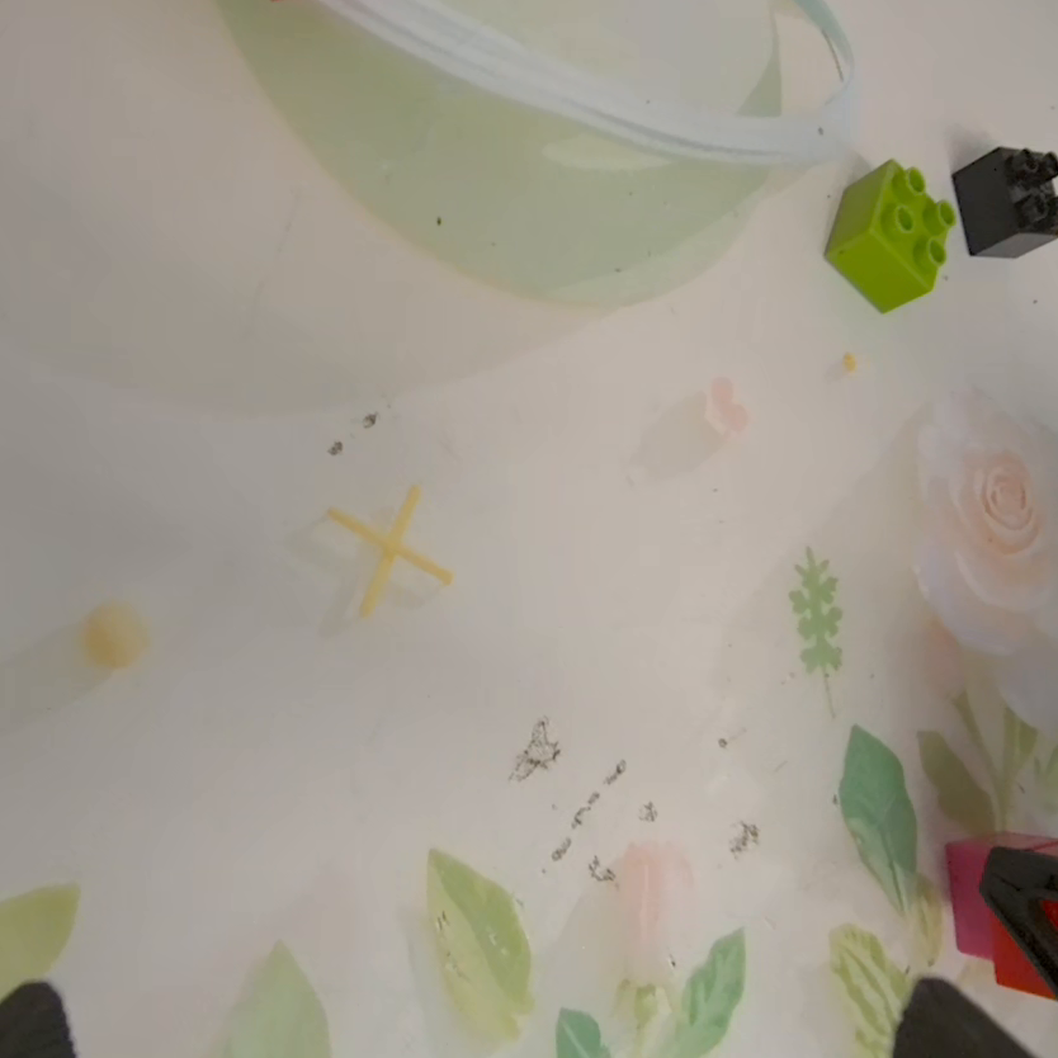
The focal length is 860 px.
Grasp planning: width of the lime-green brick? Use centimeters.
4.1 centimetres
